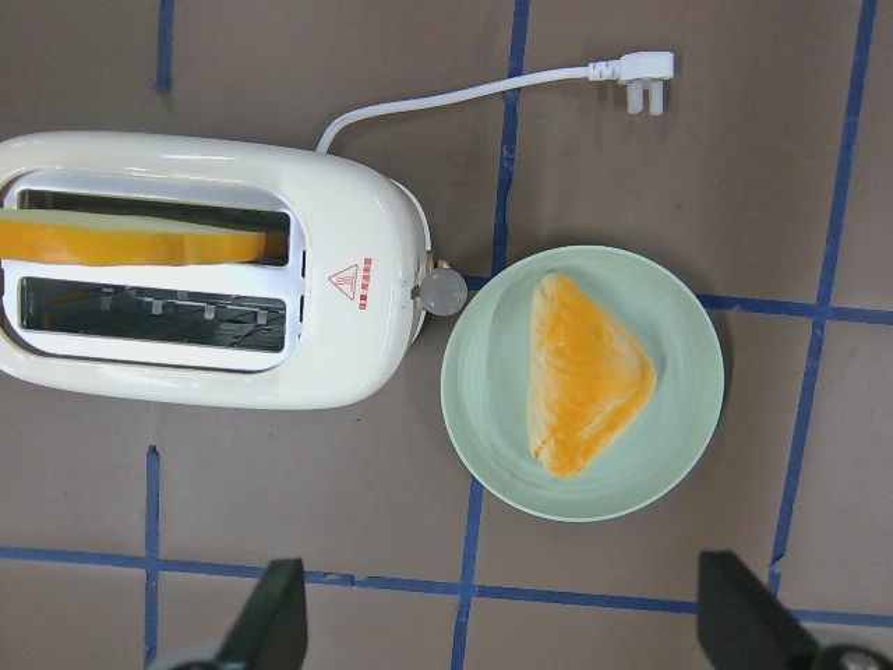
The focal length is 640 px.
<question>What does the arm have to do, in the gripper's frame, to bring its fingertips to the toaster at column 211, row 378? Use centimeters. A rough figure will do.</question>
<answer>13 cm left, then 2 cm up, then 16 cm forward</answer>
